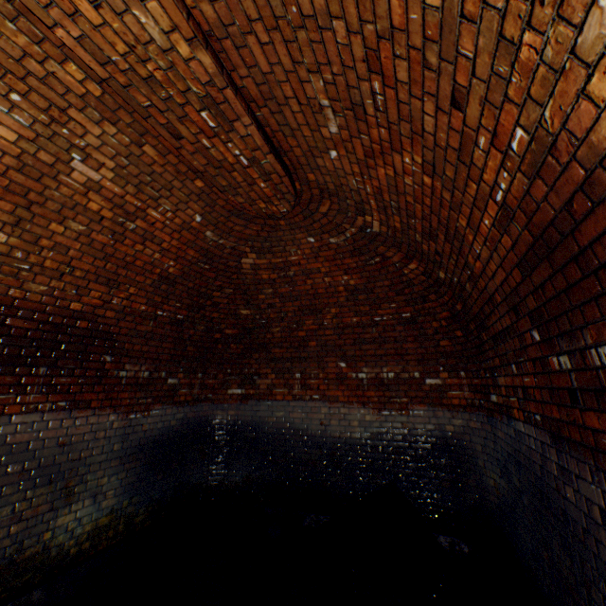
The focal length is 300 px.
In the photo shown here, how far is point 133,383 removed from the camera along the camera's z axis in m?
4.23

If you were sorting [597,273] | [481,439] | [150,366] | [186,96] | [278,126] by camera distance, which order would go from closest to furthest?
[597,273]
[186,96]
[278,126]
[481,439]
[150,366]

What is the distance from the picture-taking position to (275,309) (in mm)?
5383

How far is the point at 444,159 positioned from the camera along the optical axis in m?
1.89

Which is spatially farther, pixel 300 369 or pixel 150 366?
pixel 300 369

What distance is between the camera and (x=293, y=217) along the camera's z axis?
4074 millimetres

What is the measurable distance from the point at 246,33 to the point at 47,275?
292cm

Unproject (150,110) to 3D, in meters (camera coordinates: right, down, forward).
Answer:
(-1.20, -1.51, 2.38)

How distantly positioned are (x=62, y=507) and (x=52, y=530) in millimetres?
211

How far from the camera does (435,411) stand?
4.48 meters

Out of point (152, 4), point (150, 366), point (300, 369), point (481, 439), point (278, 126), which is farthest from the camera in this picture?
point (300, 369)

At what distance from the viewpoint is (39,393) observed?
3.19 metres

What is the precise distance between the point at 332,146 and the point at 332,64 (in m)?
0.80

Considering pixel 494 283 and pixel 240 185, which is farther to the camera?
pixel 240 185

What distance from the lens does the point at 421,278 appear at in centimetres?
416

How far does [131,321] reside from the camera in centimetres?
411

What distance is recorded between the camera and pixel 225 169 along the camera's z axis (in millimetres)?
3031

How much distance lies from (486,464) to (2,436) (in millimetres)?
5342

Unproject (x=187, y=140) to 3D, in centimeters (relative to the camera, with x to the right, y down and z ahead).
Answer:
(-102, -143, 268)

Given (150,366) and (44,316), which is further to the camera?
(150,366)

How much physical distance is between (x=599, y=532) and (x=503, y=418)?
1686 mm

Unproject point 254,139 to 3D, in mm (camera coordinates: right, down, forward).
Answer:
(-429, -1436, 2664)

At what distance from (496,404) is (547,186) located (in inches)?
109
